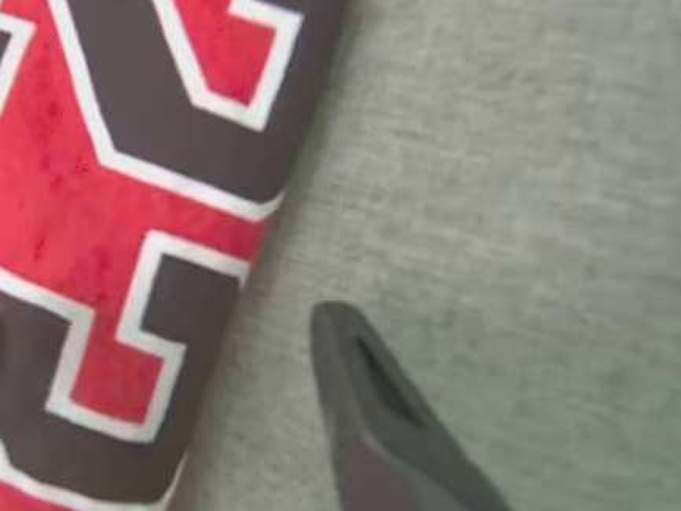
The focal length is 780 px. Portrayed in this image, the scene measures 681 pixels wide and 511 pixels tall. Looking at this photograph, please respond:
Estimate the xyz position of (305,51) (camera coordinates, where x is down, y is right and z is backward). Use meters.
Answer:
(-0.029, -0.005, -0.110)

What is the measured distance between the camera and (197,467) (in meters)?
0.132

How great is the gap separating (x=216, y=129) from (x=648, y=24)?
0.057m

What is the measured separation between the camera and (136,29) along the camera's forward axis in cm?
10.8

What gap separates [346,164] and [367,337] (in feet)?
0.101

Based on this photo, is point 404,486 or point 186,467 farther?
point 186,467

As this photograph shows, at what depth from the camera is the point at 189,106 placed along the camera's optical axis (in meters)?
0.107

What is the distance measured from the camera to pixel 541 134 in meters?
0.114

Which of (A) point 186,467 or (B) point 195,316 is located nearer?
(B) point 195,316

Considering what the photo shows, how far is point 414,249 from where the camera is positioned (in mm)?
119

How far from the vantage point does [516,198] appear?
0.378 feet

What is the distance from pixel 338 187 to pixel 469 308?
0.026 metres

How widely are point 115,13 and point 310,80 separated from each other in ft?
0.098

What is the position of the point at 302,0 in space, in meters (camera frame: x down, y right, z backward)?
(-0.035, -0.005, -0.108)

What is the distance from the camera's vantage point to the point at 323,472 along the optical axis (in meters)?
0.125

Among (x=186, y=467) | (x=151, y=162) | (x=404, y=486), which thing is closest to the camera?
(x=404, y=486)

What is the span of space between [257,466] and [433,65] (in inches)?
2.70

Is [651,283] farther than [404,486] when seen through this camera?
Yes

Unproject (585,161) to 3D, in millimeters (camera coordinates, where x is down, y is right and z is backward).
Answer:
(-13, 31, -113)

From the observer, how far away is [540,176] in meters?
0.114

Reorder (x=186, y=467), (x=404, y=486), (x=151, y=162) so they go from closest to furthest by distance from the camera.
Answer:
(x=404, y=486) → (x=151, y=162) → (x=186, y=467)

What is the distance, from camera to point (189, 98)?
0.107 m

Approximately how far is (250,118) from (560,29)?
0.043 m
